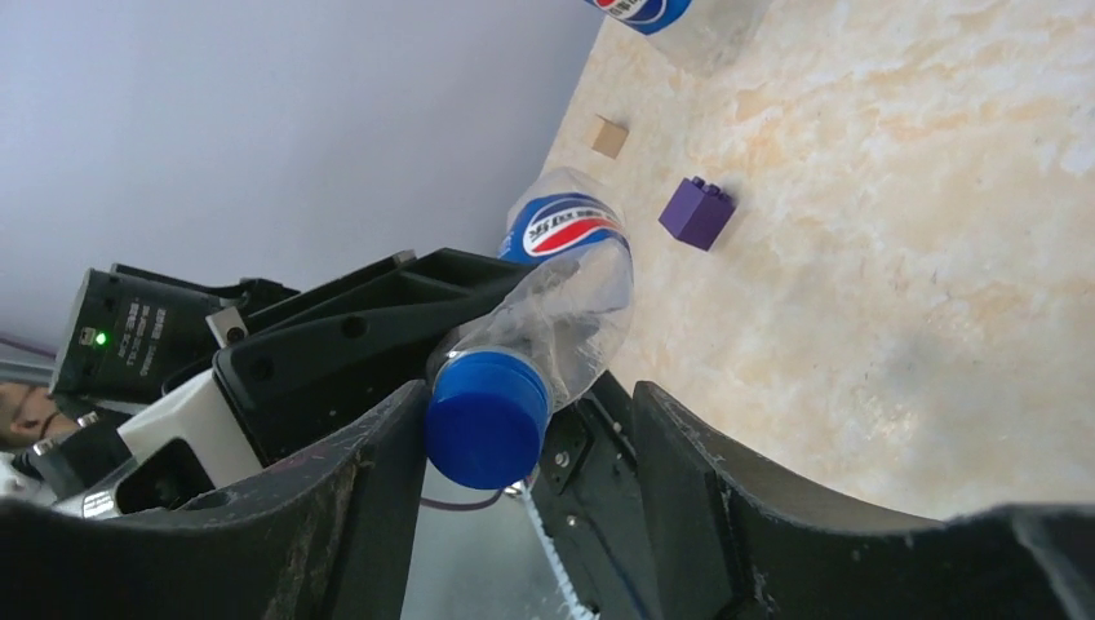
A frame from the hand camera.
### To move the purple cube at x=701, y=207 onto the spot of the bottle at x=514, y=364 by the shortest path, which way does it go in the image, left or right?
Left.

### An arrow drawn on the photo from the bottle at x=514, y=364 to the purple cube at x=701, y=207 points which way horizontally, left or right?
Right.

